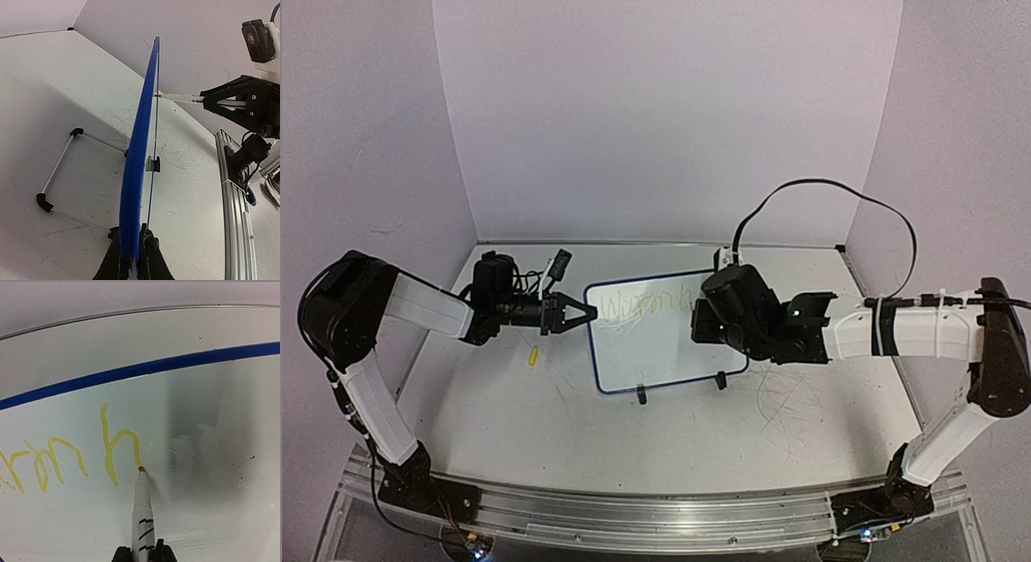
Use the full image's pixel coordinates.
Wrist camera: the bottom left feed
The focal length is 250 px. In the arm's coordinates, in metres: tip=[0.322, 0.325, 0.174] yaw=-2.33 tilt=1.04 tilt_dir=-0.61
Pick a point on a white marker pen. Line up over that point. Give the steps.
White marker pen: at (142, 510)
Spot straight below the gripper: (177, 561)
Error right in the picture: about -0.005 m
Error up in the picture: about 0.021 m
Picture right, in the arm's axes = (cos(yaw), sin(yaw)) = (cos(-2.33), sin(-2.33)) = (-0.688, -0.725)
Picture up, in the arm's axes = (-sin(yaw), cos(yaw)) = (0.725, -0.688)
Move = error right * picture right + error up * picture up = -0.005 * (-0.688, -0.725) + 0.021 * (0.725, -0.688) = (0.019, -0.011) m
Target = tip + move = (0.322, 0.325) + (0.019, -0.011) = (0.341, 0.314) m
Length of the move = sqrt(0.019^2 + (-0.011)^2) = 0.022 m
Lined up already (within 0.02 m)? 0.022 >= 0.02, so no
